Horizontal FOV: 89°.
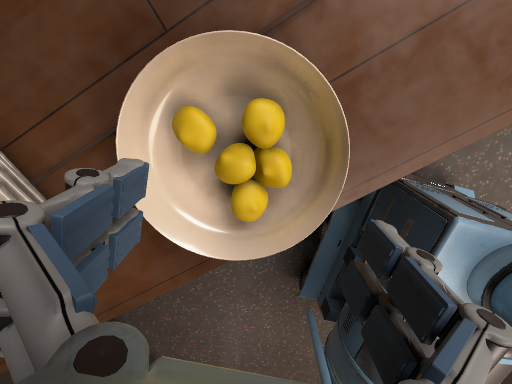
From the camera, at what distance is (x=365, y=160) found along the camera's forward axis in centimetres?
34.9

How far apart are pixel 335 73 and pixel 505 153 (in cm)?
128.2

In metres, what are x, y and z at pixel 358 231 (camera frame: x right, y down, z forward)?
(0.398, 0.153, 1.020)

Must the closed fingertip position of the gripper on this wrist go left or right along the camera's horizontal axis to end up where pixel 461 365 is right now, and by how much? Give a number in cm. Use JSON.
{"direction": "right", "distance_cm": 5.2}

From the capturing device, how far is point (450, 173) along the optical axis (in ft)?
3.83

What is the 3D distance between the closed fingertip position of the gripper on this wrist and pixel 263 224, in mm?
219

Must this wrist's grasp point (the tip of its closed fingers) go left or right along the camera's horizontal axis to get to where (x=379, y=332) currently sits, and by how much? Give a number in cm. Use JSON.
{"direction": "right", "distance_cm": 5.6}

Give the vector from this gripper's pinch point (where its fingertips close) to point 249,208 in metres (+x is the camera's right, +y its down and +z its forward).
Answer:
(-0.006, -0.001, 0.176)

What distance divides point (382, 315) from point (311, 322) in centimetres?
107.7

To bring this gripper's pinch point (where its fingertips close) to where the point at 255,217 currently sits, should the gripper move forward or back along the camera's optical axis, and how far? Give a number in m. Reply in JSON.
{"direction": "forward", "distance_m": 0.189}

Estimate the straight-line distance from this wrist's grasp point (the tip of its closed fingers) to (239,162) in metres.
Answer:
0.16

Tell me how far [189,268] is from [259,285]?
1.06 metres

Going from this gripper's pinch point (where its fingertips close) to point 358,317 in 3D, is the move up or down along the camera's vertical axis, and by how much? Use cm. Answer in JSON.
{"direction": "down", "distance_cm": 4.3}

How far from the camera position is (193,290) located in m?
1.42

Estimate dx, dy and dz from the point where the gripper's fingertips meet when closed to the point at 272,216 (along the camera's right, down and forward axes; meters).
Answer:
(0.024, 0.013, 0.215)

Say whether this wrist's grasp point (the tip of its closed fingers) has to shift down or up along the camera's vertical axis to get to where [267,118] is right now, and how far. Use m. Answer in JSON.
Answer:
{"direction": "up", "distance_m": 0.100}

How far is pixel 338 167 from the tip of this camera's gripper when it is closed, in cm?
19.3

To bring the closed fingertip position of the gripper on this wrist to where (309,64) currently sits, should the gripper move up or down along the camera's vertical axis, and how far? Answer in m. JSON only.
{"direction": "up", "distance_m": 0.146}

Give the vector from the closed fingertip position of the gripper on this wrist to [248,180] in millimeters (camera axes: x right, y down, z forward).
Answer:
(-8, -35, 178)

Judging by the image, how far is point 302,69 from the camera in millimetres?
269
